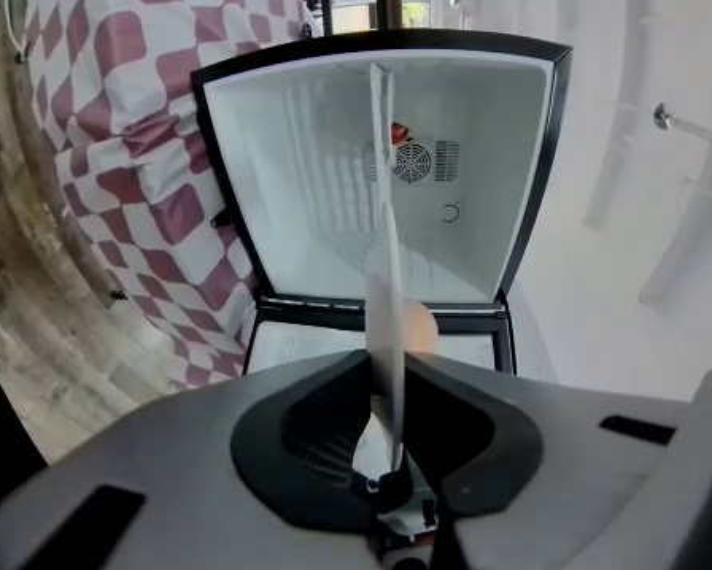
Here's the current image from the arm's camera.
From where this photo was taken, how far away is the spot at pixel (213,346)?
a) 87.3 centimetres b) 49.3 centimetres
b)
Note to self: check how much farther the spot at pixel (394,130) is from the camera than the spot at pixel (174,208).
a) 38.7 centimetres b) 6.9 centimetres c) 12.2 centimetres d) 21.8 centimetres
b)
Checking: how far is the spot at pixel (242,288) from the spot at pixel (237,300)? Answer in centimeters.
2.5 centimetres
